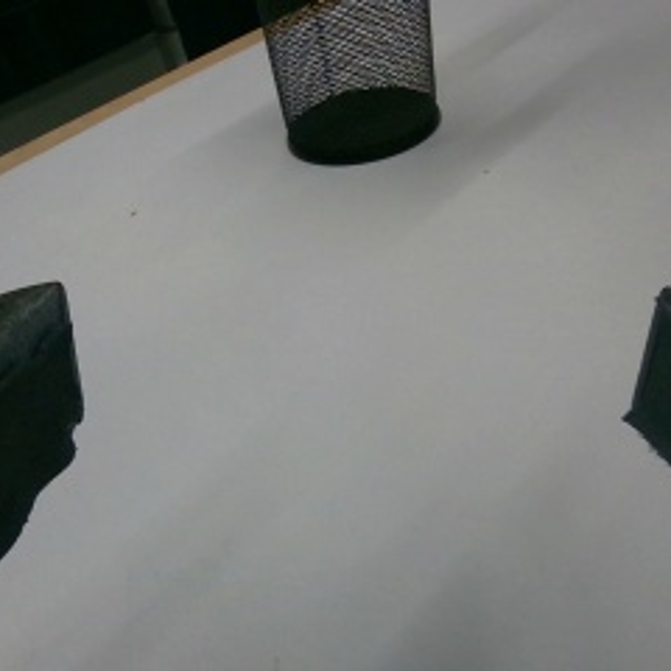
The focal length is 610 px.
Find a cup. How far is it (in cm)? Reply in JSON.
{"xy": [356, 76], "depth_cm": 29.2}
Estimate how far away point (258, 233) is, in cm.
27.6
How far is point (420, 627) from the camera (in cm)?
13.5
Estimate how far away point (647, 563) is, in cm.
13.5
